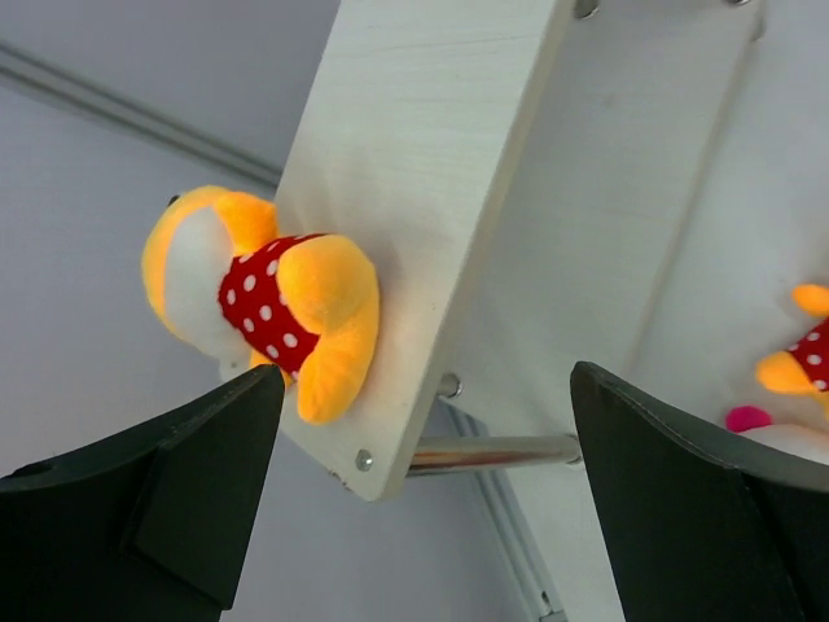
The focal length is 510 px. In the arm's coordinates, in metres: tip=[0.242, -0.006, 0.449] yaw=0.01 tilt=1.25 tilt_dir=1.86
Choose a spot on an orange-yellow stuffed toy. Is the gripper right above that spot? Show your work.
Orange-yellow stuffed toy: pixel (251, 294)
Going straight down, the gripper lands at: (561, 400)
Error right in the image ≈ -0.138 m
Error up in the image ≈ 0.059 m
Image right, in the arm's axes = (cos(yaw), sin(yaw)) = (cos(0.01), sin(0.01)) = (1.000, 0.010)
Image up, in the arm's axes = (-sin(yaw), cos(yaw)) = (-0.010, 1.000)
Move = error right × image right + error up × image up = -0.138 × (1.000, 0.010) + 0.059 × (-0.010, 1.000) = (-0.139, 0.058) m
New position = tip + move = (0.242, -0.006) + (-0.139, 0.058) = (0.103, 0.052) m
Length of the move = √((-0.139)² + 0.058²) = 0.151 m
Lined up (within 0.02 m)? 0.151 ≥ 0.02, so no
